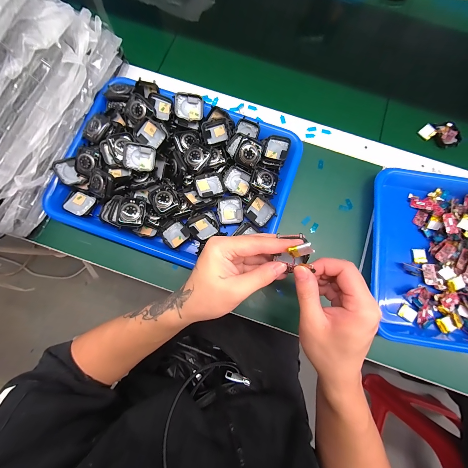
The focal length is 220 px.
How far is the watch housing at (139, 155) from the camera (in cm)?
31.9
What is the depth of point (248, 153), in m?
0.325
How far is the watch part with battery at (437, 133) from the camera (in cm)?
38.4
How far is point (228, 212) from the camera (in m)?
0.333
